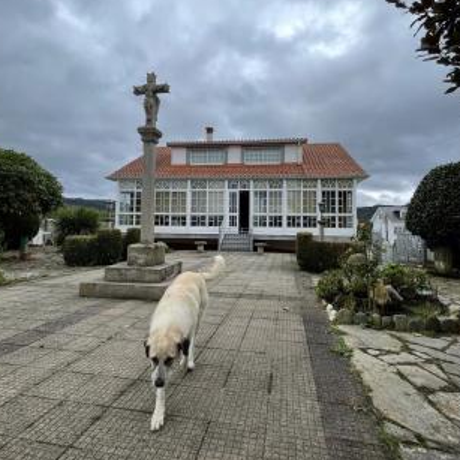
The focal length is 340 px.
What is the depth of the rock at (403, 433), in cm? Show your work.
Opposite edges: (383, 426), (418, 442)
Real size ≈ 29.0 cm
Apparent size = √((418 - 383)² + (442 - 426)²) = 38 px
Distance from the camera = focal length · real size / apparent size = 340 · 29.0 / 38 = 259.5 cm
